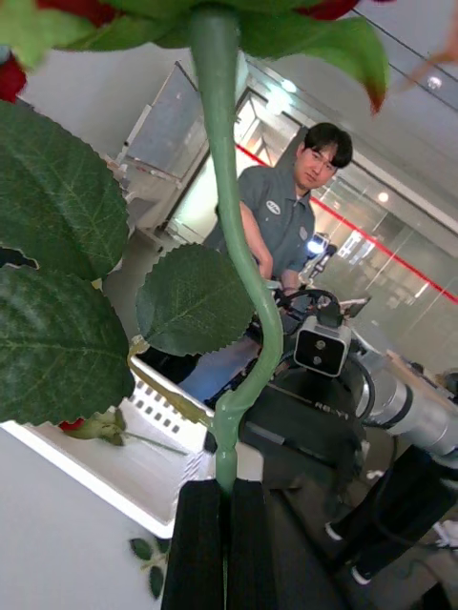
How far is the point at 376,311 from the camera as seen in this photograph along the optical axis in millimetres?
5272

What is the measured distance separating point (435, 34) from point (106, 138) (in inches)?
100.66

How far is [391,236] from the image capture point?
507.9 cm

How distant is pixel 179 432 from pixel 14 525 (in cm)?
39.2

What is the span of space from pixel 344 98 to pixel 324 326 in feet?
14.726

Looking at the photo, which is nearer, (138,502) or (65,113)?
(138,502)

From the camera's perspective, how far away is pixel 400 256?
16.719ft

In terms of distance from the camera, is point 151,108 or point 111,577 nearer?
point 111,577

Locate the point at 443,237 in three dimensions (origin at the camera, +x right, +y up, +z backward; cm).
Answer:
(286.4, 89.4, -492.2)

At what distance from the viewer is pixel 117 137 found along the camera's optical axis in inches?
130.36

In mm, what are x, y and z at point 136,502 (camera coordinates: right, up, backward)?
(-151, -332, -623)

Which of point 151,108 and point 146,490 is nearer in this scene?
point 146,490

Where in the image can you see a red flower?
[239, 266]

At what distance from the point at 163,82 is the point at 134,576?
3.816 metres

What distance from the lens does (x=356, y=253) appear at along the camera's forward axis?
5213 mm

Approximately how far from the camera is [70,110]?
2632mm

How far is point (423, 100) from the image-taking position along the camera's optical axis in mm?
3179

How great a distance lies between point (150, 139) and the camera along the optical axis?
3.759 m
